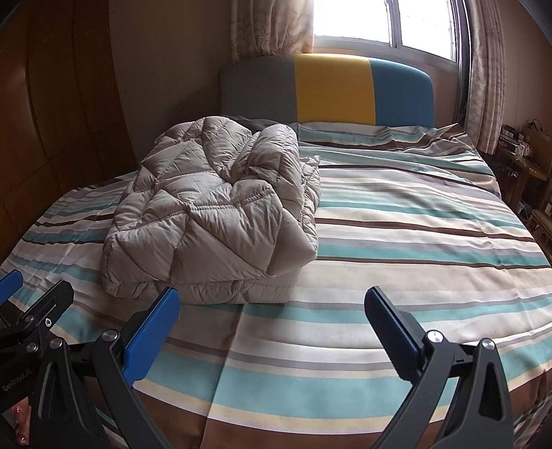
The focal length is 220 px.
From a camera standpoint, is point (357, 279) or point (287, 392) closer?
point (287, 392)

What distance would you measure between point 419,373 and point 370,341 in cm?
16.9

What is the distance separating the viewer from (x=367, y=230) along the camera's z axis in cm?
34.6

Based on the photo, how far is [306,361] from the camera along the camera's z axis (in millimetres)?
193

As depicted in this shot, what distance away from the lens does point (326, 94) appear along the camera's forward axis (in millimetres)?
933

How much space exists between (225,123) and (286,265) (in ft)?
0.875

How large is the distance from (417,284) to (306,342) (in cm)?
16.7

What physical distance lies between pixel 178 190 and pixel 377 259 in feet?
0.922

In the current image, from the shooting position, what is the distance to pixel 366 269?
0.283m

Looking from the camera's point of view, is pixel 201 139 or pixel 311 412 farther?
pixel 201 139

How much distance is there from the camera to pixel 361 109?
946mm

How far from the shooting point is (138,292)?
23.9 cm

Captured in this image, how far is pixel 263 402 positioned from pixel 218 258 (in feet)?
0.483

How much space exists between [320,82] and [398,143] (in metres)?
0.461

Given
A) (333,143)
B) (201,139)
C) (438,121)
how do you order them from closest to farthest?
(201,139) → (333,143) → (438,121)

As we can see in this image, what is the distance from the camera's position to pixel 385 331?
85 millimetres

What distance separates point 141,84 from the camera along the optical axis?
3.980ft

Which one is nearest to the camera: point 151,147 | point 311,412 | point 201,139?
point 311,412

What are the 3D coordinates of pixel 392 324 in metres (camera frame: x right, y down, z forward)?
(0.050, 0.042, 0.080)

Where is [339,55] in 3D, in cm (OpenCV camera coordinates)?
(32.6, -85.5, 87.3)

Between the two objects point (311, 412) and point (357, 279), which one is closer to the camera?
point (311, 412)

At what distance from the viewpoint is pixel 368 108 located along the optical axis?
0.942 meters

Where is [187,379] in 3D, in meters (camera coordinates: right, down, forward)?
(-0.089, 0.158, 0.176)
